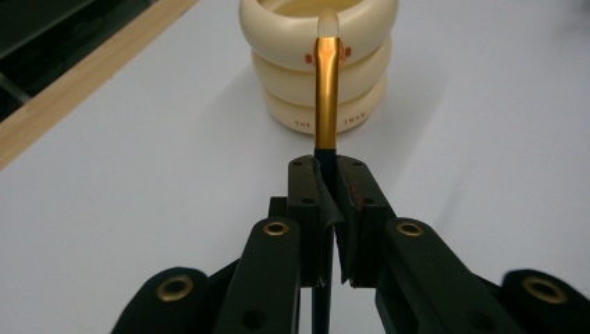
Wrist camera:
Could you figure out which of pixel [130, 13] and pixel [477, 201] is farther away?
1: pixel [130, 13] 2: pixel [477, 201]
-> 1
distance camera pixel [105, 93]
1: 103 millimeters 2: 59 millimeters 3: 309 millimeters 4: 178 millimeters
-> 3
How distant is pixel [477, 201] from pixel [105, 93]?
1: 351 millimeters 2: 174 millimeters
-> 1
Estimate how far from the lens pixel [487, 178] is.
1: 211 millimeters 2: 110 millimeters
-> 1
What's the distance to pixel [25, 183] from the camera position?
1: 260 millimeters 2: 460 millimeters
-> 1
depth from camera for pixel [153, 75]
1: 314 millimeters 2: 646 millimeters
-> 1
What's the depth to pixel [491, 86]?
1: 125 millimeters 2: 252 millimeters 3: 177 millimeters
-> 2
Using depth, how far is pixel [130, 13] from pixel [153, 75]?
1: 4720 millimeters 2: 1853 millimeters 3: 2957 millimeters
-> 2
